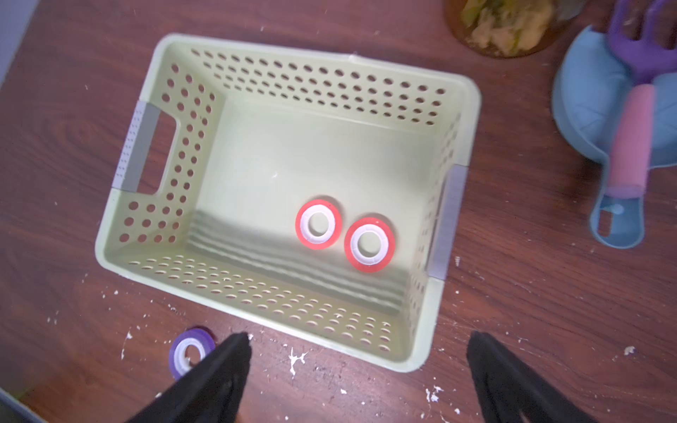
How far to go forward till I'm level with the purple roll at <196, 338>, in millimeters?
122 mm.
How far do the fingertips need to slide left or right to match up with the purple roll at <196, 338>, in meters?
Left by 0.177 m.
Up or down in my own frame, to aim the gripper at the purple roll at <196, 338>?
Down.
